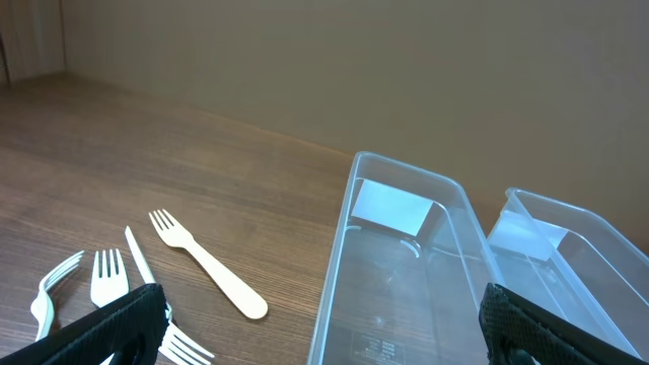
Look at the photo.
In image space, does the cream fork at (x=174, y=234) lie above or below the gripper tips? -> above
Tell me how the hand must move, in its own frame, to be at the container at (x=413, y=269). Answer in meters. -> 0.105 meters to the right, 0.192 meters down and 0.236 meters forward
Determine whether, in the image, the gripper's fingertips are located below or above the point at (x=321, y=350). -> above
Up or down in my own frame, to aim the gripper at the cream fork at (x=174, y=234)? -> down
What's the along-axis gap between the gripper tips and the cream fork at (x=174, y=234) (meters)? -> 0.204 meters
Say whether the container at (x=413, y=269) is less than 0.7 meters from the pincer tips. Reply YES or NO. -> YES
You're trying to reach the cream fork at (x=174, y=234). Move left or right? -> left
